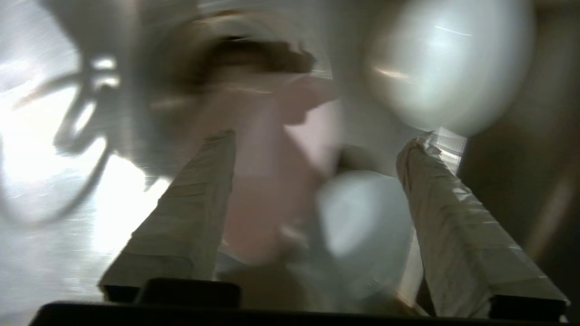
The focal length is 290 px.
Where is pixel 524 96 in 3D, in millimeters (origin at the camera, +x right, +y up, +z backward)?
(216, 63, -264)

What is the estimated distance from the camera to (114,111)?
0.18m

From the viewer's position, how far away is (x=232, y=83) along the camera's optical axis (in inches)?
8.23

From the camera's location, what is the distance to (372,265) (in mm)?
348

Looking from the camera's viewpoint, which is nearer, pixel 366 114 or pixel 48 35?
pixel 48 35

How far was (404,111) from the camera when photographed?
10.98 inches

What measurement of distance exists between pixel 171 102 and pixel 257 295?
0.21 metres

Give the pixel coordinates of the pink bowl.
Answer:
(268, 181)

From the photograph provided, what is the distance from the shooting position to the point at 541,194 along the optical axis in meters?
0.26

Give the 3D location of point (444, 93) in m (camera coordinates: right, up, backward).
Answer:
(0.148, 0.068, -0.275)

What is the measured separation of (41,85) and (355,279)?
0.34m

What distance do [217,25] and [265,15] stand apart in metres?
0.03

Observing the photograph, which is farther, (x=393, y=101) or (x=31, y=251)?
(x=393, y=101)

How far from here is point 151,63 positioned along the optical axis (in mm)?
180

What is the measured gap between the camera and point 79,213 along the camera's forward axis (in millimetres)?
193

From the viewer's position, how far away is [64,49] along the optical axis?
0.524 feet
